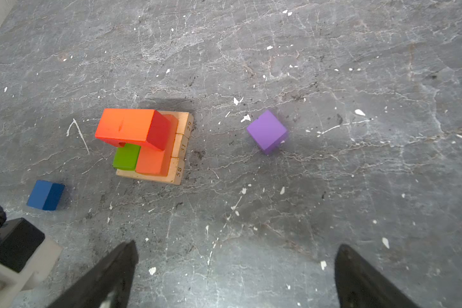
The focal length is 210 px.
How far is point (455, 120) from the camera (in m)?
0.18
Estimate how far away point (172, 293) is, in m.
0.19
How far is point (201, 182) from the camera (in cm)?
22.3
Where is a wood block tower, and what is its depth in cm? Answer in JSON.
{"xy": [147, 146], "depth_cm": 19.9}
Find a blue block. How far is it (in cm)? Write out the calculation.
Position in the image: (46, 194)
Edges: (32, 190), (60, 200)
Size in the image = sqrt((60 - 32)^2 + (200 - 190)^2) = 30 px
True size: about 3.4 cm
Depth = focal length * true size / size in the image = 210 * 3.4 / 30 = 23.8 cm
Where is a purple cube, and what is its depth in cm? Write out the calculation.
Position in the image: (267, 130)
Edges: (256, 118), (279, 145)
Size in the image = sqrt((279 - 256)^2 + (145 - 118)^2) = 35 px
True size: about 3.3 cm
Depth = focal length * true size / size in the image = 210 * 3.3 / 35 = 19.8 cm
